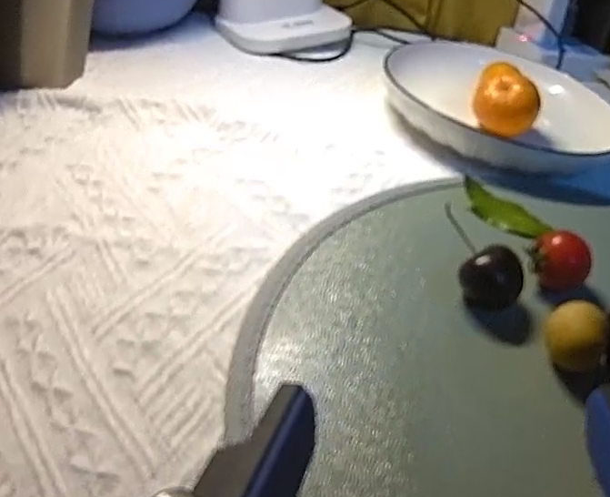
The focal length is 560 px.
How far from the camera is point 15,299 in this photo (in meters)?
0.201

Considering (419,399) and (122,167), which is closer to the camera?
(419,399)

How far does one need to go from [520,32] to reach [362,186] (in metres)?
0.331

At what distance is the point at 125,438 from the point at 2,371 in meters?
0.055

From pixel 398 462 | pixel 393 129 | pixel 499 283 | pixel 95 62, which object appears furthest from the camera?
pixel 95 62

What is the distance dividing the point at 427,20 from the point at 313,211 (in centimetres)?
35.3

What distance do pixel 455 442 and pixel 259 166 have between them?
0.584 feet

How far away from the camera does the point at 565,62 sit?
0.473m

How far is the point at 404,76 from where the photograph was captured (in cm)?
37.5

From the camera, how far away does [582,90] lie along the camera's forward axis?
0.383 meters

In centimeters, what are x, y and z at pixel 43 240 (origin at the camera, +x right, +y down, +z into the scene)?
(-11.7, -0.4, 22.8)

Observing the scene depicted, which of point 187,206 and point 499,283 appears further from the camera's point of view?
point 187,206

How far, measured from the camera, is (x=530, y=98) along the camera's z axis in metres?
0.322

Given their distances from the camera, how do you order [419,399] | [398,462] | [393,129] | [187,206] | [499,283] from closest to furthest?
[398,462] → [419,399] → [499,283] → [187,206] → [393,129]

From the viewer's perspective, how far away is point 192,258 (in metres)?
0.232

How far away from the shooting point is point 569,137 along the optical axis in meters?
0.357

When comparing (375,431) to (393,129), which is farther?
(393,129)

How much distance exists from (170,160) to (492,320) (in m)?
0.180

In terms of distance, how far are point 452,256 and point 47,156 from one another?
218 mm

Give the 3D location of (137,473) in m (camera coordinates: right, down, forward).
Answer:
(-0.054, 0.067, 0.156)

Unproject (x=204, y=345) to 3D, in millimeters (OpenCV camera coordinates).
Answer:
(-37, 34, 198)

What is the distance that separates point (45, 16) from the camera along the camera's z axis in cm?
29.9

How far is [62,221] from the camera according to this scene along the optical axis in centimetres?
24.0
